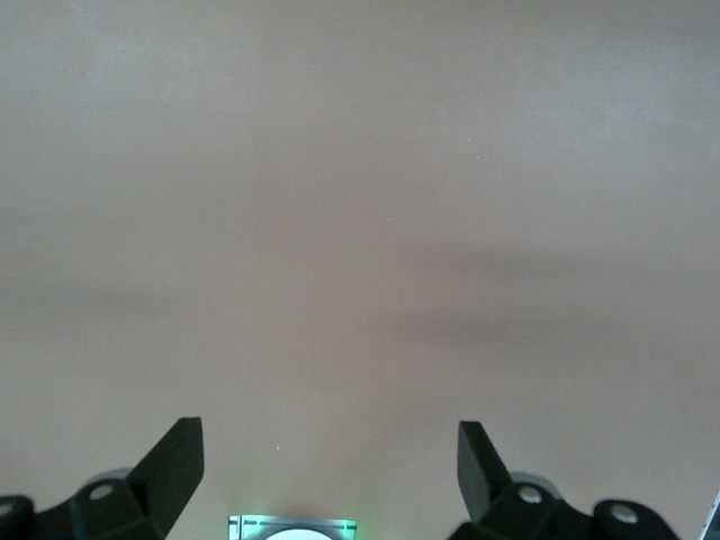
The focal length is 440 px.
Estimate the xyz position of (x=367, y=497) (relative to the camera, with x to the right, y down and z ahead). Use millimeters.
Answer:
(7, 344, 658)

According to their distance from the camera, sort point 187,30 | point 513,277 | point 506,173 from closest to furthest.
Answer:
point 187,30, point 506,173, point 513,277

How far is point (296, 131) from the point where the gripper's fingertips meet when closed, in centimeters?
40.7

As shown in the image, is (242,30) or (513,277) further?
(513,277)

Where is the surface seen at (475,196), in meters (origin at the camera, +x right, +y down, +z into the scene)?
(0.137, -0.092, 0.532)

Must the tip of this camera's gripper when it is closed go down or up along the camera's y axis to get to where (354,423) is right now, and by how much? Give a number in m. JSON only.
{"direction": "down", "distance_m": 0.156}

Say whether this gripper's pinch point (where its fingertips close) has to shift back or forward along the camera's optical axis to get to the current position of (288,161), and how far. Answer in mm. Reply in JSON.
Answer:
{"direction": "forward", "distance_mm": 345}

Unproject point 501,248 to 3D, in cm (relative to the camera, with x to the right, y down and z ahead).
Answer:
(17.6, -3.0, 55.2)

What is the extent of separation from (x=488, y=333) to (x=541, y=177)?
21.3 centimetres

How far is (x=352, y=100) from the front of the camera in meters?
0.49

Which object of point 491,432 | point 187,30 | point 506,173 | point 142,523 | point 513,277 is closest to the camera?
point 142,523

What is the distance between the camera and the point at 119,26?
1.506ft

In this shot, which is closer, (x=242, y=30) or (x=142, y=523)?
(x=142, y=523)

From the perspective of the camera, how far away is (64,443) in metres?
0.60

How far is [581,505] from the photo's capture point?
68.2 centimetres

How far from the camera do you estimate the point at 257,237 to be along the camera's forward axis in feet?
1.75

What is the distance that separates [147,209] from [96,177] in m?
0.07

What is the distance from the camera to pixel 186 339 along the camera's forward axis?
22.32 inches

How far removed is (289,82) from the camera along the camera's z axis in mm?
484

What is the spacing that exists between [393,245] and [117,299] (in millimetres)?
354

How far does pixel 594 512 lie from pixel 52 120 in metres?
0.60

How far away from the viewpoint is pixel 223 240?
0.53m

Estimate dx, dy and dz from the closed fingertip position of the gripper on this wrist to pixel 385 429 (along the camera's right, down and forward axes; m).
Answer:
(0.043, 0.166, 0.459)

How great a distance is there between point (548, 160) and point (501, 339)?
0.24 m

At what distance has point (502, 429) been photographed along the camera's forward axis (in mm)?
633

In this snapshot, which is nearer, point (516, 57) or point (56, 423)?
point (516, 57)

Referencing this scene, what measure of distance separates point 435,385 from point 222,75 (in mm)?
472
